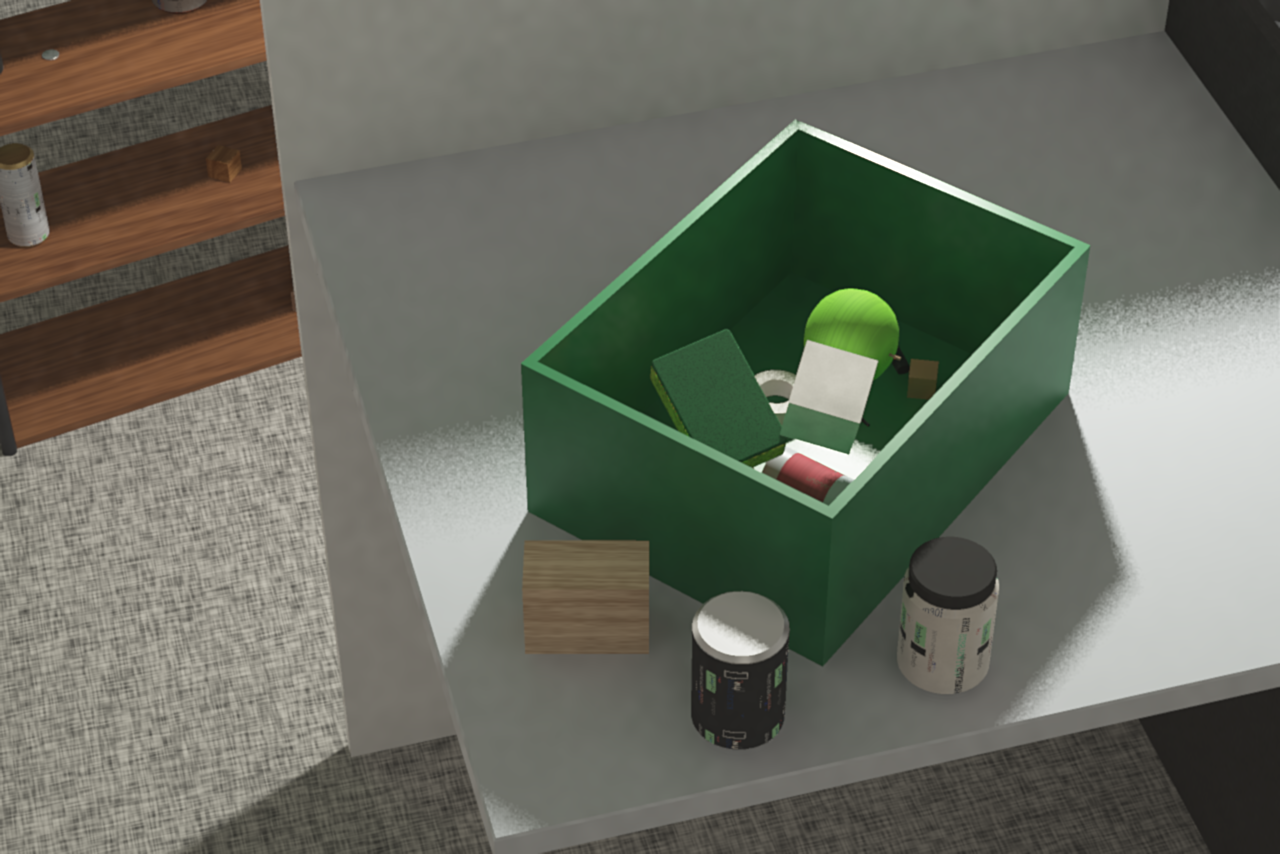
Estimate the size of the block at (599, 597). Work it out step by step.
True size ≈ 9.9 cm
Edge pixels: (523, 597), (648, 597)
Apparent size = 648 − 523 = 125 px
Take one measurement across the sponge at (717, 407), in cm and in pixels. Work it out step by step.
True size ≈ 7.8 cm
Edge pixels: (677, 429), (759, 385)
Apparent size = √((759 − 677)² + (429 − 385)²) = 93 px
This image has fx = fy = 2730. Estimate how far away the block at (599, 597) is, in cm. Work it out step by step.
Depth = focal length × true size / apparent size = 2730 × 9.9 / 125 = 216.2 cm
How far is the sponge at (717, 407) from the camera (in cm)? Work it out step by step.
Depth = focal length × true size / apparent size = 2730 × 7.8 / 93 = 229.0 cm
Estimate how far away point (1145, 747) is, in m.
3.254
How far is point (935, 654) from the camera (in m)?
2.136
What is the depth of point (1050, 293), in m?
2.278
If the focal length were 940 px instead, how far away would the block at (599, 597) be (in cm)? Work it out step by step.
Depth = focal length × true size / apparent size = 940 × 9.9 / 125 = 74.4 cm
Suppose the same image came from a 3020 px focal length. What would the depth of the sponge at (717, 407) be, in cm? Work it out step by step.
Depth = focal length × true size / apparent size = 3020 × 7.8 / 93 = 253.3 cm
